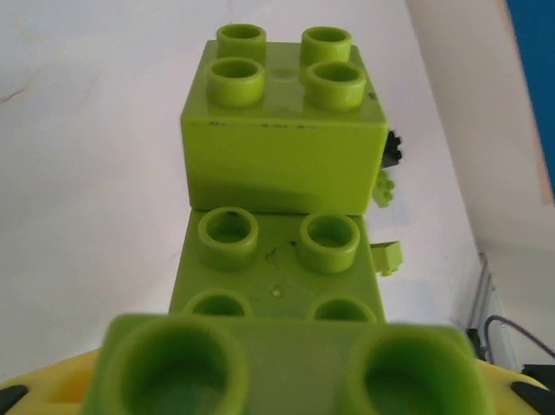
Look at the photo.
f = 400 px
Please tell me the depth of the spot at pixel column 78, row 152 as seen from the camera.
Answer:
6.7 inches
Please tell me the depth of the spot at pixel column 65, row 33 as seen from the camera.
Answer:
6.8 inches
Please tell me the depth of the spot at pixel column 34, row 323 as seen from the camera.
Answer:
5.8 inches
